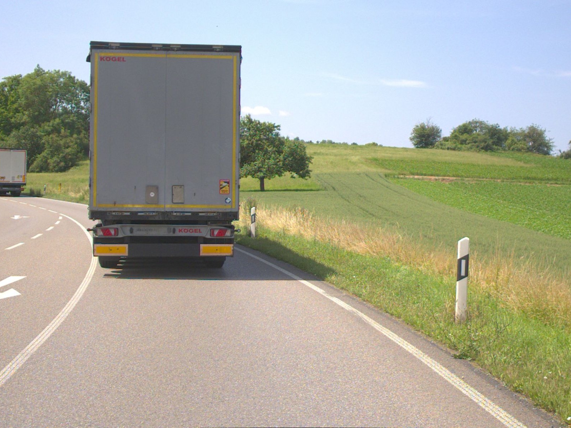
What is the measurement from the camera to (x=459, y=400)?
8.98 metres

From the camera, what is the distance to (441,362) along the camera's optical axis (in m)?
11.0

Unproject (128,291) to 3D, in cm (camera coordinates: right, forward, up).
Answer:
(-233, 1812, -115)

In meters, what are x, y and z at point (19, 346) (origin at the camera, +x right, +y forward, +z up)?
(-2.56, 11.80, -1.27)

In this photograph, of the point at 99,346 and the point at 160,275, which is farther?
the point at 160,275

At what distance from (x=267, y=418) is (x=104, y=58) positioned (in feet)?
41.7

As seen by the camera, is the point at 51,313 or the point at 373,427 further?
the point at 51,313

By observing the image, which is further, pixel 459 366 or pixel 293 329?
pixel 293 329

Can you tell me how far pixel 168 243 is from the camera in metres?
21.6

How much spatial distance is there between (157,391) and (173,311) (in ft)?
19.6

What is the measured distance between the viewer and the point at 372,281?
19.6 meters

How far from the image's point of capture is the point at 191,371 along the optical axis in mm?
10341

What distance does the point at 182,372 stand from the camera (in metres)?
10.3

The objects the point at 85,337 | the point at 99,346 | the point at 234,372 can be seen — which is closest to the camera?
the point at 234,372

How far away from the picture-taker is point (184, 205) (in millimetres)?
20121

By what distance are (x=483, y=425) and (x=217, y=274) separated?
44.9 feet

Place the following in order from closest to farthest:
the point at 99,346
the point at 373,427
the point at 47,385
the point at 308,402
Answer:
the point at 373,427
the point at 308,402
the point at 47,385
the point at 99,346

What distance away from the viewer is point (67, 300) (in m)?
16.6

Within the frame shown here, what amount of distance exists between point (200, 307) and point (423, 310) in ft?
9.72

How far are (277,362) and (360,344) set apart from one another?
1.53m

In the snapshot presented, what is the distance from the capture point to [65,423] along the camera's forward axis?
8.08m

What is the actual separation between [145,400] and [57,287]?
33.3ft

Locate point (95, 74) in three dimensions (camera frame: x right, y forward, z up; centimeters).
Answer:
(-310, 1995, 226)
